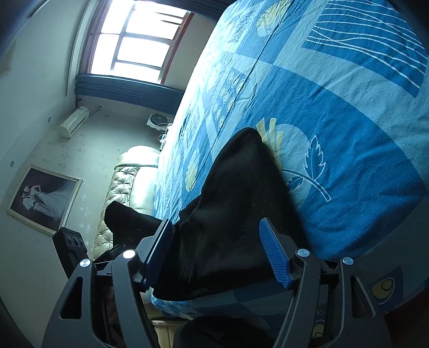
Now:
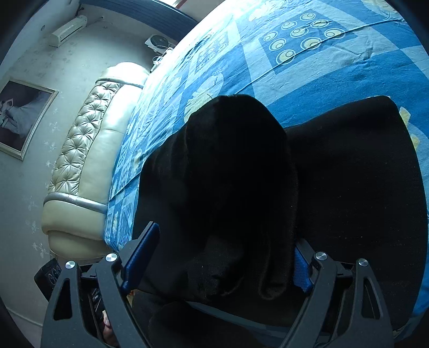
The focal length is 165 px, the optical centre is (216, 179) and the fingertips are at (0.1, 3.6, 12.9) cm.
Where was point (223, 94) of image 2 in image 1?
[200, 164]
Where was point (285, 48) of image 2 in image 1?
[221, 116]
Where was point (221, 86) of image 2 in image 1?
[199, 158]
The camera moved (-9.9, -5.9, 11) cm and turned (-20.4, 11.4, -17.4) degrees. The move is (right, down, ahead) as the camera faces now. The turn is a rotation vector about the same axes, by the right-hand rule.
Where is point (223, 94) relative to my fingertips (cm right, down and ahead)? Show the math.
In image 1: (200, 164)
Lens distortion: small
With the camera's turn undone = (200, 164) rotated by (20.4, -11.4, 17.4) degrees = (178, 88)
Parallax in x = 178 - 223 = -45 px
Pixels from centre = 178 - 216 = -38 px
Depth = (focal length × move right - pixels from centre × move ahead) / parallax = (165 × (-9.9) - (-38) × 11) / (-45) = (-1633.5 - (-418)) / (-45) = -1215.5 / (-45) = 27.0 cm
Right of the camera ≈ 1.2 cm
Down from the camera ≈ -15.4 cm
From the fingertips = (right, down, depth) - fingertips = (1.2, -15.4, 27.0) - (0.1, 3.6, 12.9) = (1.1, -19.0, 14.1) cm
Between the fingers? no
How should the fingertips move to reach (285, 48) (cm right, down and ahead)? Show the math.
In image 1: (221, 116)
Lens distortion: too large to triangulate
Estimated depth ≈ 17.8 cm
Right of the camera ≈ 10.6 cm
Down from the camera ≈ -20.3 cm
From the fingertips = (right, down, depth) - fingertips = (10.6, -20.3, 17.8) - (0.1, 3.6, 12.9) = (10.5, -23.9, 4.9) cm
Between the fingers? no
